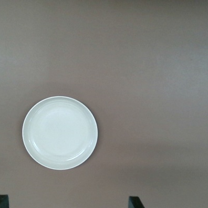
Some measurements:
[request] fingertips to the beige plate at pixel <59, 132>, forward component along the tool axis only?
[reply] Approximately 39.3 cm.
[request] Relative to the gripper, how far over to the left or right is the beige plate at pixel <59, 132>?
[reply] 5.1 cm left, roughly.
